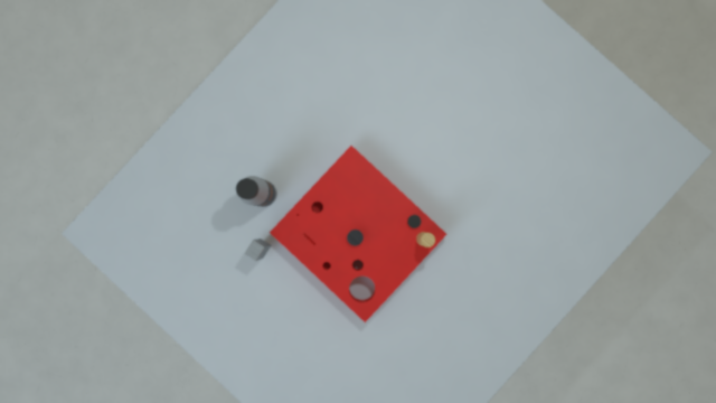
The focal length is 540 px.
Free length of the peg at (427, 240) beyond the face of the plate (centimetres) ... 6.3
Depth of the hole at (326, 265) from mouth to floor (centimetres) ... 2.4
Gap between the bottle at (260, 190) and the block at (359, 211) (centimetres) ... 3.1
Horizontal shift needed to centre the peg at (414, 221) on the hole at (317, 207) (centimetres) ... 15.3
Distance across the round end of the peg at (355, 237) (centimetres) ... 2.6
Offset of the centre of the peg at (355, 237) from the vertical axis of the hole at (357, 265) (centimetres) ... 4.3
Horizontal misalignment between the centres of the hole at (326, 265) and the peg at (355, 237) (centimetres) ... 6.3
